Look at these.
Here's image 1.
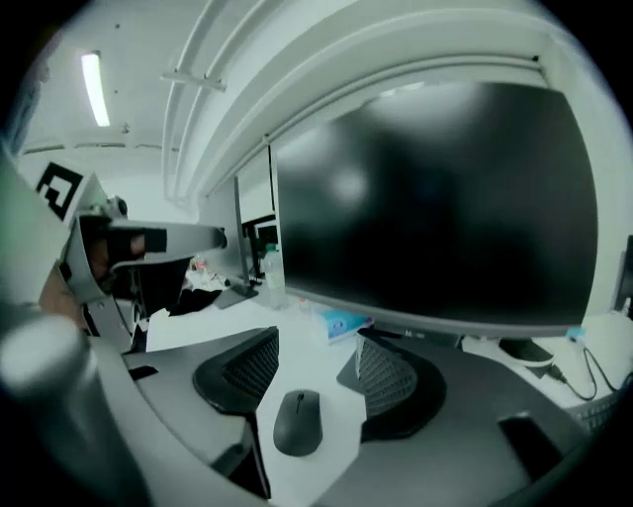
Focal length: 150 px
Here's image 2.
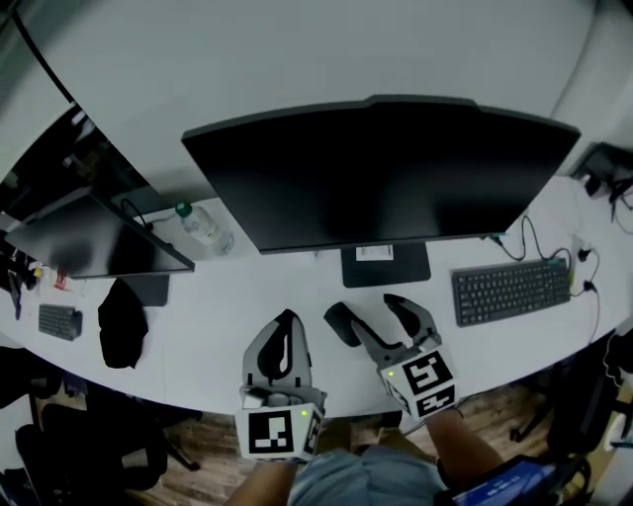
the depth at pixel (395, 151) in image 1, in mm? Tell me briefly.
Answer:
Somewhere near 154 millimetres.
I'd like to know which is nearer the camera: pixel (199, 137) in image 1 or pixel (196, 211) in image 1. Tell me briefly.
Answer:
Pretty sure it's pixel (199, 137) in image 1.
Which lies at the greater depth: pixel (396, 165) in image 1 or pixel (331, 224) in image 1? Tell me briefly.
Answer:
It would be pixel (331, 224) in image 1.
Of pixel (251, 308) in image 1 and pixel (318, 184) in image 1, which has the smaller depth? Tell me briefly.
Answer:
It looks like pixel (318, 184) in image 1 is nearer.
